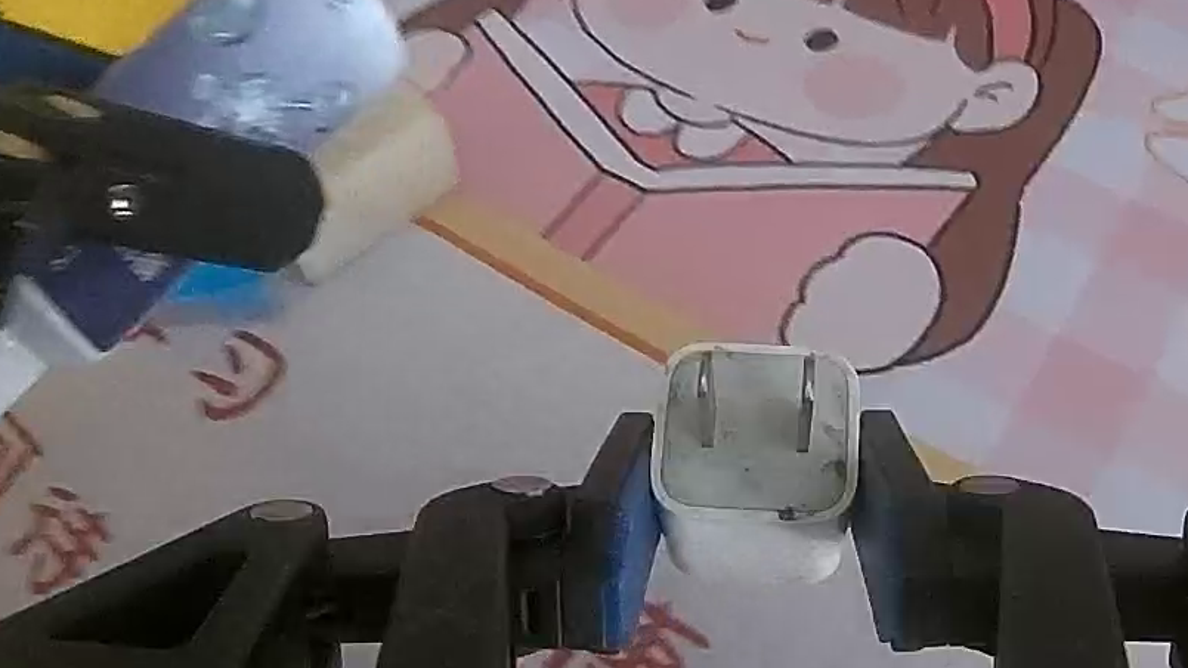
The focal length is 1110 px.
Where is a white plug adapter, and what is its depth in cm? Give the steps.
Location: (757, 464)
Endpoints: (751, 583), (758, 345)
Size in the image = √((758 - 751)² + (583 - 345)²) = 238 px
True size ≈ 2.8 cm
Distance from the camera = focal length · true size / size in the image = 1110 · 2.8 / 238 = 13.1 cm
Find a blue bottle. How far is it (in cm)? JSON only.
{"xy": [269, 50], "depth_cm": 15.3}
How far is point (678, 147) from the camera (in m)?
0.300
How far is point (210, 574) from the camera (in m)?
0.076
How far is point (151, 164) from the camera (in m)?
0.118
